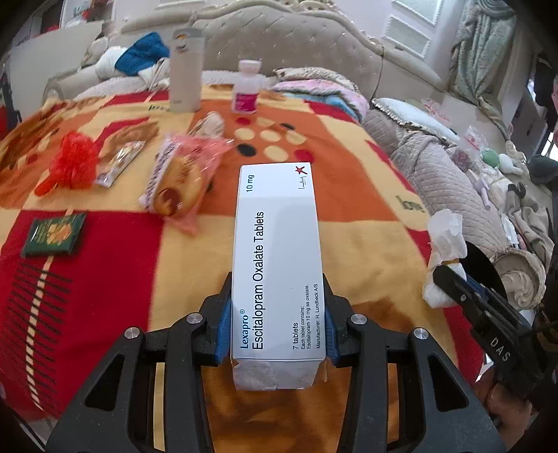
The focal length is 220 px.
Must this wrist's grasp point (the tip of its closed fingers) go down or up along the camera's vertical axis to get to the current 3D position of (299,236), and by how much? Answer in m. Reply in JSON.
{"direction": "up", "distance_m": 0.031}

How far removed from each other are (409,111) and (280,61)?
0.97m

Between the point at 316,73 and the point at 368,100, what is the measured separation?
0.75 meters

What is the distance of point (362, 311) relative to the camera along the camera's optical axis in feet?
0.49

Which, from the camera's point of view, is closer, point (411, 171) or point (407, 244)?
point (407, 244)

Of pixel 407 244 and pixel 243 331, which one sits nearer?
pixel 243 331

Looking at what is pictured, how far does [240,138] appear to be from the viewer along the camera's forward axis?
29.3 cm

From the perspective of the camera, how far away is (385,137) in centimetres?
102.0

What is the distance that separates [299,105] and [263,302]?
0.49 meters

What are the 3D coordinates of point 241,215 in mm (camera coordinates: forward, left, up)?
(112, 18, 7)

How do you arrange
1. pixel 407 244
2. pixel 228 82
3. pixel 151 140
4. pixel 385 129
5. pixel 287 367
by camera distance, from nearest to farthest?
pixel 287 367 < pixel 407 244 < pixel 151 140 < pixel 228 82 < pixel 385 129

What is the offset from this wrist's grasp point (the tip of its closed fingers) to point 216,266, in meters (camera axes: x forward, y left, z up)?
(0.027, 0.044, 0.006)

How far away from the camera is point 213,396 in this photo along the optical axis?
0.10m

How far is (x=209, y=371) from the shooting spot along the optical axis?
0.345 ft

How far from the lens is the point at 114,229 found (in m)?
0.16

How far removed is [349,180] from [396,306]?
0.557ft

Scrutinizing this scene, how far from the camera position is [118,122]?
29.0cm

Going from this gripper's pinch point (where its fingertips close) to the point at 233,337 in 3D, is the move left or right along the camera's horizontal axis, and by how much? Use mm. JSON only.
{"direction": "left", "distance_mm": 18}

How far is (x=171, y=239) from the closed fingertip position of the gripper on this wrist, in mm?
96

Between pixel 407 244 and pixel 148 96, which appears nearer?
pixel 407 244

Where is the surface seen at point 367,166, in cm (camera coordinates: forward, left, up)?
(30.5, -14.3, 9.6)

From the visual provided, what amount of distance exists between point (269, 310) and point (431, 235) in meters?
0.14

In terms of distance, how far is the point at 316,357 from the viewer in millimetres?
82

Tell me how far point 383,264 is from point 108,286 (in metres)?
0.23

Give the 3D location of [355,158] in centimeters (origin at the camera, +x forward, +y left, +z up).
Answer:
(30.8, -12.5, 10.9)

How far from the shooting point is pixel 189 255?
0.16 m

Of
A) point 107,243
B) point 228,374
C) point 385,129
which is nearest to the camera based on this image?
point 228,374
